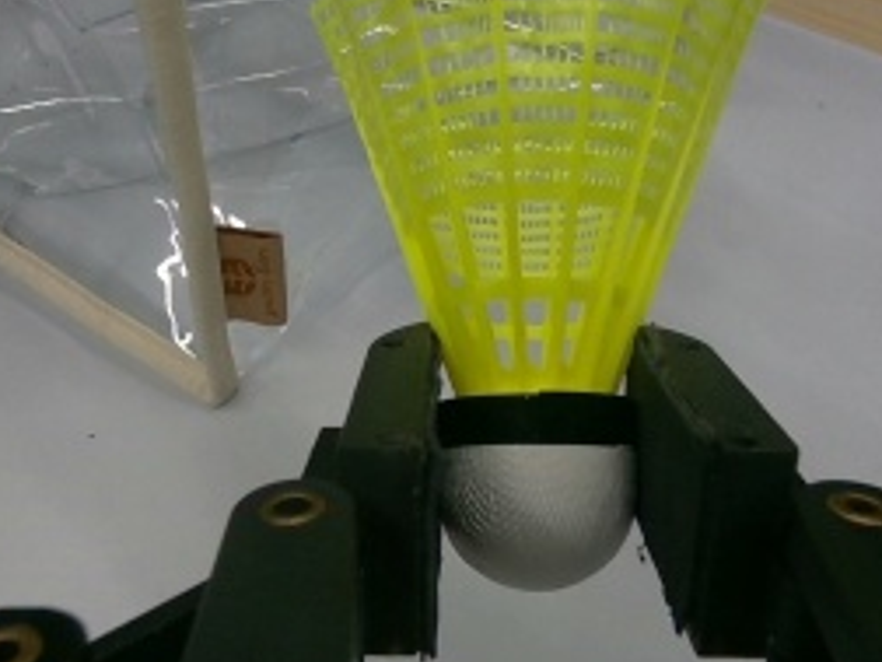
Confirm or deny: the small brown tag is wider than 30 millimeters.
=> No
